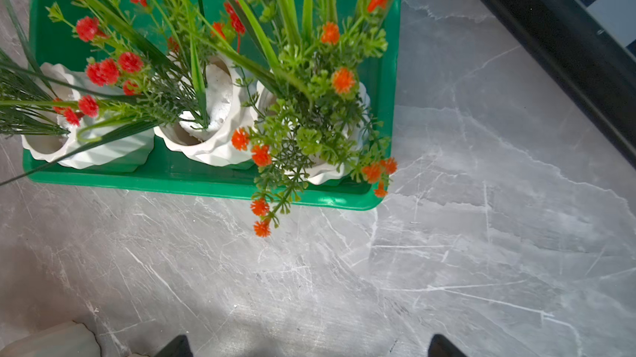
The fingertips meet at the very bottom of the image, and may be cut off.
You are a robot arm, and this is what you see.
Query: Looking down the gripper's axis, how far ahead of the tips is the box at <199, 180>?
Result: 142 mm along the approach axis.
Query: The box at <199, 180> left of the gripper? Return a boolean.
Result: True
